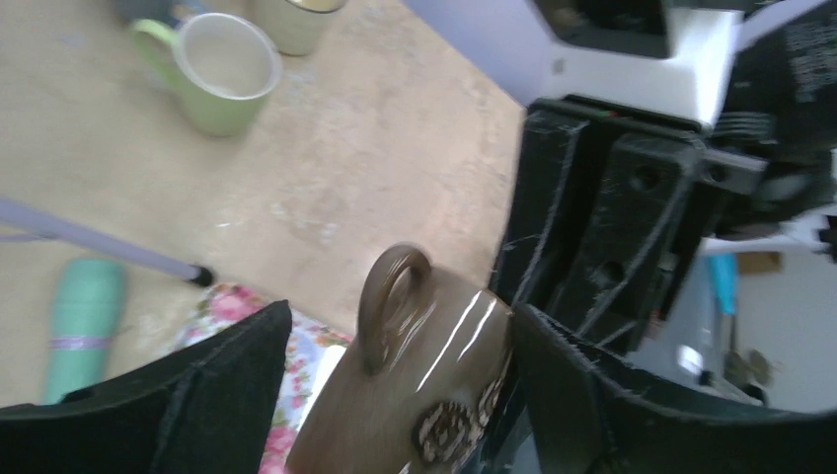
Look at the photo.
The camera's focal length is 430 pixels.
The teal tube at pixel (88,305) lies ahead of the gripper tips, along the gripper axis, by 0.096 m.
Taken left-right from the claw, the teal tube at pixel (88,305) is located 0.248 m left.
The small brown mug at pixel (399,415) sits 0.034 m from the gripper's fingertips.
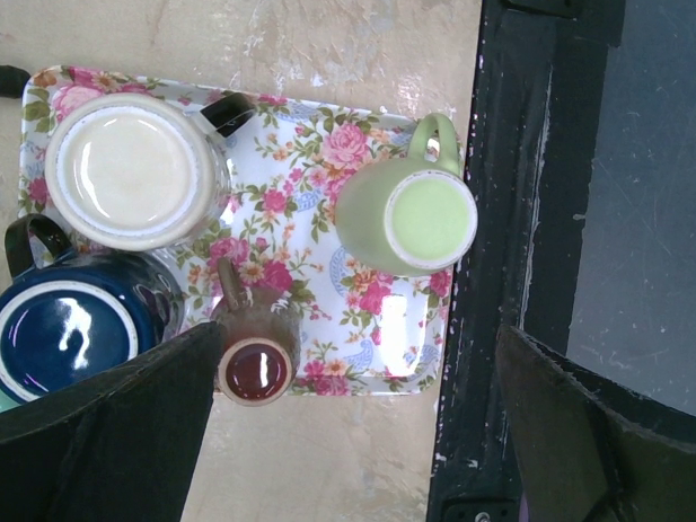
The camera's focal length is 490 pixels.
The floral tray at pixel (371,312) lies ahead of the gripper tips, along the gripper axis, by 0.139 m.
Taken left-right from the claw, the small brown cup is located 0.071 m left.
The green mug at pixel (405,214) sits 0.134 m from the gripper's fingertips.
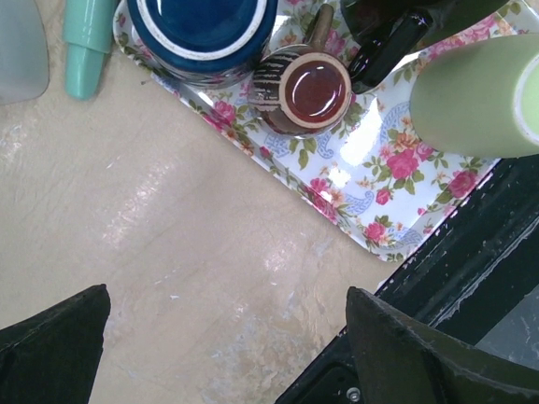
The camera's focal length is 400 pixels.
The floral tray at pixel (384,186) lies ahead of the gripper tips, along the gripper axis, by 0.166 m.
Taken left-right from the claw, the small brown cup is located 0.037 m right.
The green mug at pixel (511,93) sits 0.196 m from the gripper's fingertips.
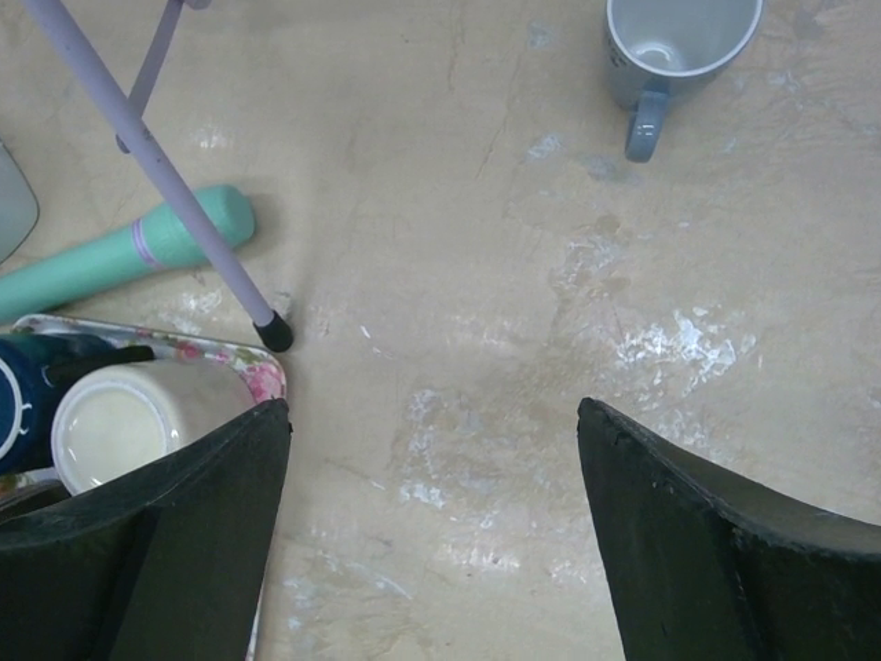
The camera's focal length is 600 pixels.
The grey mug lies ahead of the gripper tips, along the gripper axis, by 0.286 m.
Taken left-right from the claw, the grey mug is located 0.144 m right.
